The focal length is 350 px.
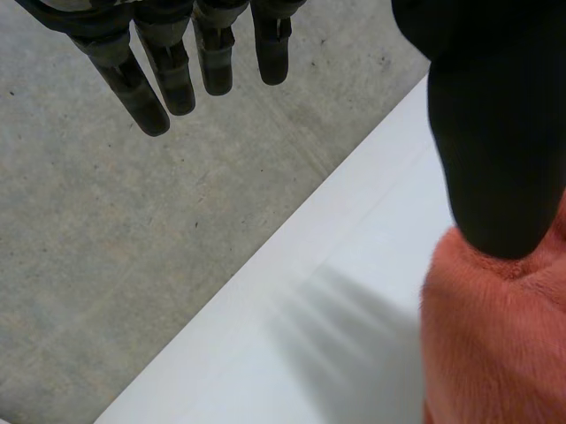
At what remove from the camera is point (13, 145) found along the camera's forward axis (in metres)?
0.420

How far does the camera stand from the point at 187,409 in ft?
1.219

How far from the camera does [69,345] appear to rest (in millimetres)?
479

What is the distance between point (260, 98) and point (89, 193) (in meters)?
0.276

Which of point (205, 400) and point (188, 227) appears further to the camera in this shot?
point (188, 227)

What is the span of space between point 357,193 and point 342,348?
0.234m

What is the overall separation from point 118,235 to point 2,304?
0.529 ft

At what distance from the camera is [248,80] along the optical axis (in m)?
0.515

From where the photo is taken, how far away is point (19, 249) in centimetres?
43.9

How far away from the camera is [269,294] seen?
43.6 cm

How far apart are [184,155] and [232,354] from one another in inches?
11.01

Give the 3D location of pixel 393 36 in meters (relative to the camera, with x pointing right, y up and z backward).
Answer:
(0.189, 0.309, -0.596)

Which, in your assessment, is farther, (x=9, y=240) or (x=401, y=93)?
(x=401, y=93)

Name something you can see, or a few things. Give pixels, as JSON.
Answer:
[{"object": "towel", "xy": [495, 354]}]

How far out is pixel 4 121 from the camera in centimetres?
41.2

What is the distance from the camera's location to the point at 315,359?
30.4 centimetres

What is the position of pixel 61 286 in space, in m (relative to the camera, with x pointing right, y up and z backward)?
(-0.300, -0.097, -0.464)
